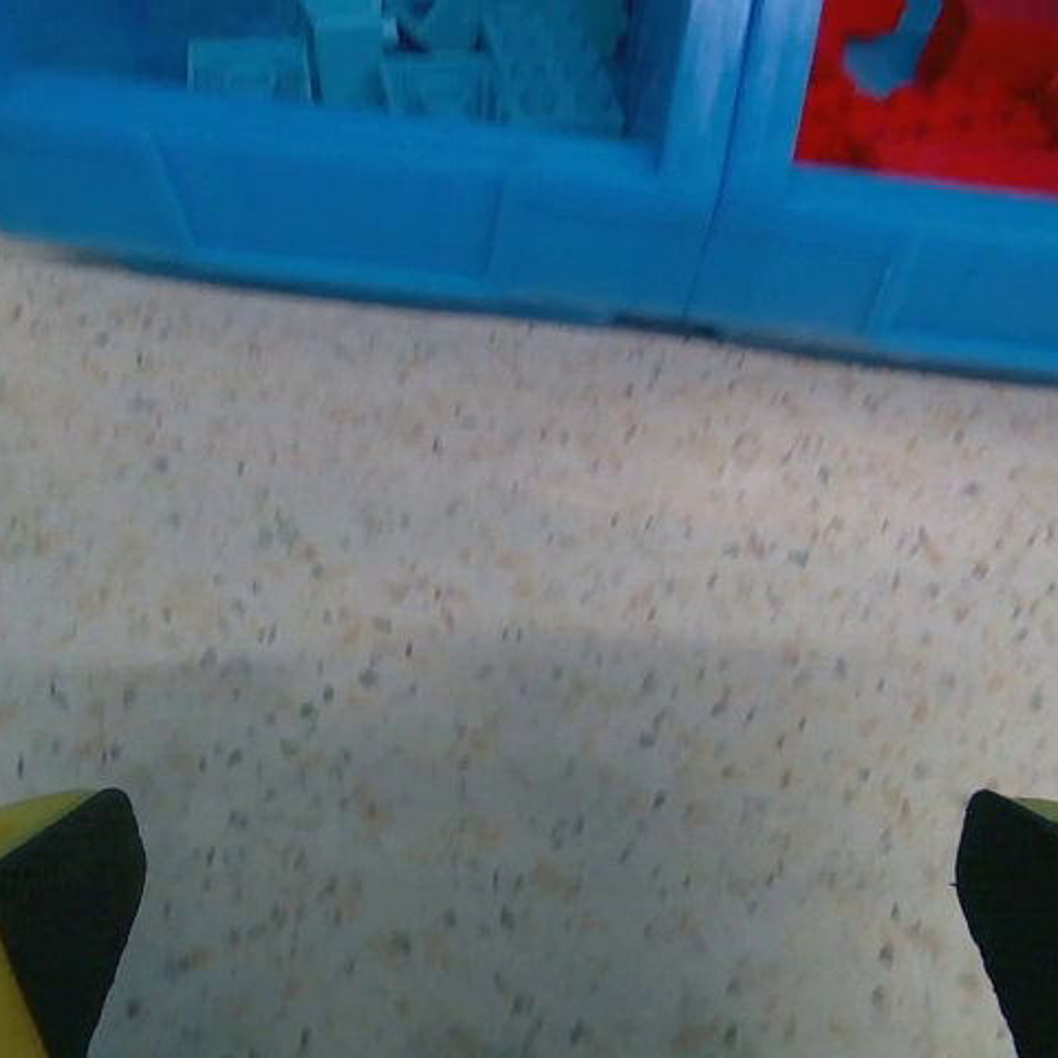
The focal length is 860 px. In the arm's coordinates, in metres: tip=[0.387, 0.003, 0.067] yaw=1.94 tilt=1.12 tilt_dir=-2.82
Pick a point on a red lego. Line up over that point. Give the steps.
Red lego: pixel (1015, 42)
Spot straight below the gripper: (513, 947)
Offset right in the picture ≈ 0.145 m
Offset up in the picture ≈ 0.253 m
Picture right, in the arm's axes = (cos(yaw), sin(yaw)) = (cos(1.94), sin(1.94)) = (-0.361, 0.933)
Picture up, in the arm's axes = (-sin(yaw), cos(yaw)) = (-0.933, -0.361)
Move = offset right × picture right + offset up × picture up = 0.145 × (-0.361, 0.933) + 0.253 × (-0.933, -0.361) = (-0.288, 0.044) m
Target = tip + move = (0.387, 0.003) + (-0.288, 0.044) = (0.099, 0.047) m
Distance to move = √((-0.288)² + 0.044²) = 0.291 m
Lined up before moving (within 0.02 m)? 0.291 ≥ 0.02, so no
